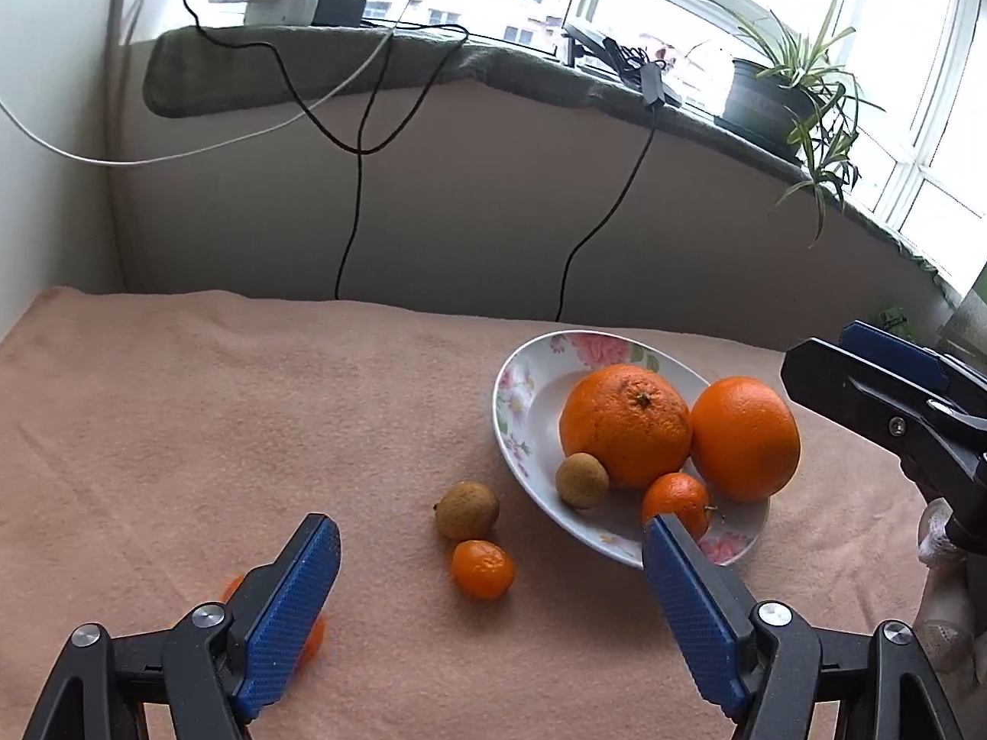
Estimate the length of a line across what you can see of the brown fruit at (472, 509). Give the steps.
Actual size ≈ 3.0 cm
Edge pixels: (434, 514), (499, 507)
Size in pixels = sqrt((499 - 434)^2 + (514 - 507)^2) = 65 px
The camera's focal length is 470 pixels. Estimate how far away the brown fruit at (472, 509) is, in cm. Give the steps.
Distance = focal length * actual size / size in pixels = 470 * 3.0 / 65 = 21.7 cm
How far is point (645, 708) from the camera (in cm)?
16.5
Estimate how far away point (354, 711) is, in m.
0.144
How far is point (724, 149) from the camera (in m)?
0.432
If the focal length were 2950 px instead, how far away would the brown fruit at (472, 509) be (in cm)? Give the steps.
Distance = focal length * actual size / size in pixels = 2950 * 3.0 / 65 = 136.2 cm
